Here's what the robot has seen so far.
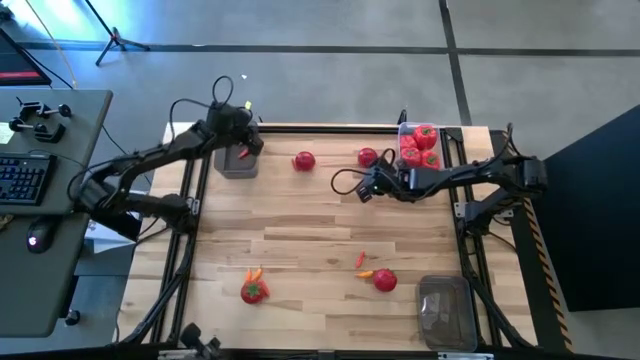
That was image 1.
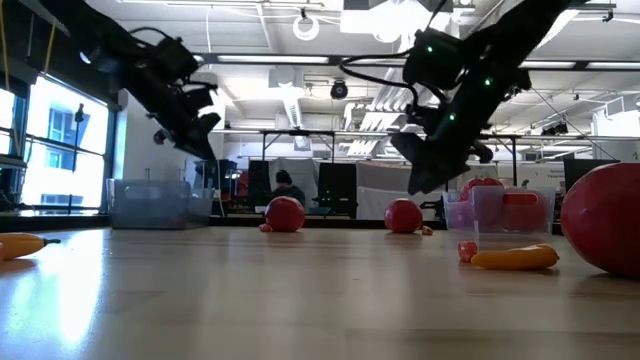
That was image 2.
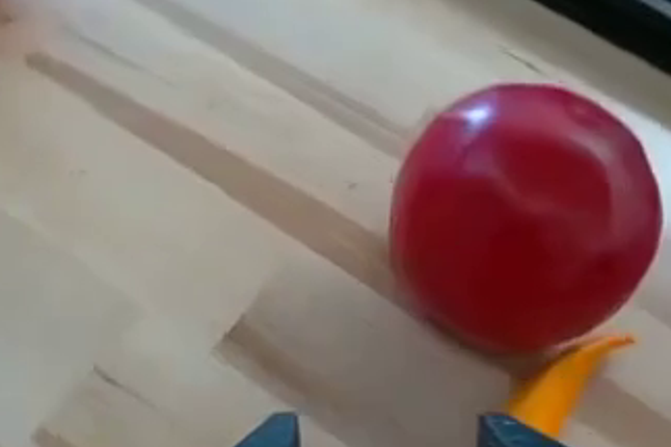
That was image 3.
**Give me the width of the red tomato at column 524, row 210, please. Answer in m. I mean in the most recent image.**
0.065

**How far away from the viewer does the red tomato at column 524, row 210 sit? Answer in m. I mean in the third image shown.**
0.153

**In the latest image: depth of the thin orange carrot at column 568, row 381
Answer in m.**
0.186

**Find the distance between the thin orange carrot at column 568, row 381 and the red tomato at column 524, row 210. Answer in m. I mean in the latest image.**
0.057

